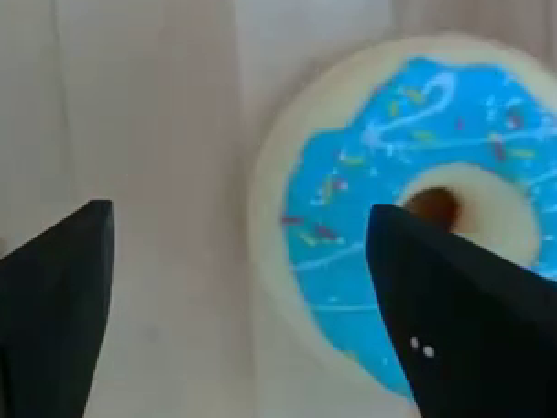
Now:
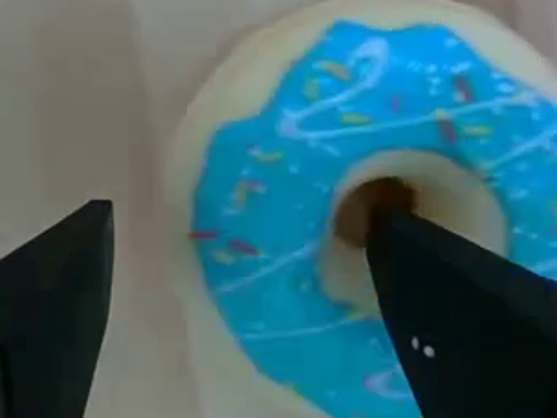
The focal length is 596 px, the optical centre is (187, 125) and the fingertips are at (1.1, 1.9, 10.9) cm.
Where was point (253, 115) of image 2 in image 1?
[343, 126]
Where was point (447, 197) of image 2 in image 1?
[492, 205]
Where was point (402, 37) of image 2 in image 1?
[467, 73]
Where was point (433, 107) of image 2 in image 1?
[489, 131]
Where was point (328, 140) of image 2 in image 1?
[403, 151]
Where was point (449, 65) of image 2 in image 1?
[504, 98]
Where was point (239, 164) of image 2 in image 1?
[329, 164]
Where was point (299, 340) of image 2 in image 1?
[365, 313]
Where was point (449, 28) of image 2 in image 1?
[505, 69]
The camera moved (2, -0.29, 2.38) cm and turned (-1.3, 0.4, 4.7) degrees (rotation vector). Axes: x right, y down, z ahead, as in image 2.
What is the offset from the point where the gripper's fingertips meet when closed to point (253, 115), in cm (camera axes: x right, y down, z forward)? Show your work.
In image 1: (343, 126)
Lens distortion: small
Without the rotation = (343, 126) rotated by (1.3, -0.4, -4.7) degrees = (338, 100)
Disparity in x = 338 − 253 = 85 px
Pixels from centre = 338 − 187 = 151 px
Depth = (focal length × move right − pixels from centre × move ahead) ÷ disparity = (596 × 2 − 151 × 2.38) ÷ 85 = (1192 − 359.38) ÷ 85 = 832.62 ÷ 85 = 9.8 cm
Right of the camera = (x − centre x) × depth ÷ focal length = (253 − 187) × 9.8 ÷ 596 = 1.1 cm
Down from the camera = (y − centre y) × depth ÷ focal length = (115 − 125) × 9.8 ÷ 596 = -0.2 cm
From the fingertips = (right, down, depth) − fingertips = (1.1, -0.2, 9.8) − (1.1, 1.9, 10.9) = (0.0, -2.1, -1.1) cm
Would closing now pinch that exact spot? no
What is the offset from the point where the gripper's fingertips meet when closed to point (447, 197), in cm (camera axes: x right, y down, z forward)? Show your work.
In image 1: (492, 205)
Lens distortion: small
Without the rotation = (492, 205) rotated by (1.3, -0.4, -4.7) degrees = (491, 166)
Disparity in x = 491 − 447 = 44 px
Pixels from centre = 491 − 187 = 304 px
Depth = (focal length × move right − pixels from centre × move ahead) ÷ disparity = (596 × 2 − 304 × 2.38) ÷ 44 = (1192 − 723.52) ÷ 44 = 468.48 ÷ 44 = 10.6 cm
Right of the camera = (x − centre x) × depth ÷ focal length = (447 − 187) × 10.6 ÷ 596 = 4.6 cm
Down from the camera = (y − centre y) × depth ÷ focal length = (197 − 125) × 10.6 ÷ 596 = 1.3 cm
From the fingertips = (right, down, depth) − fingertips = (4.6, 1.3, 10.6) − (1.1, 1.9, 10.9) = (3.5, -0.6, -0.3) cm
Would closing now pinch that exact spot? maybe
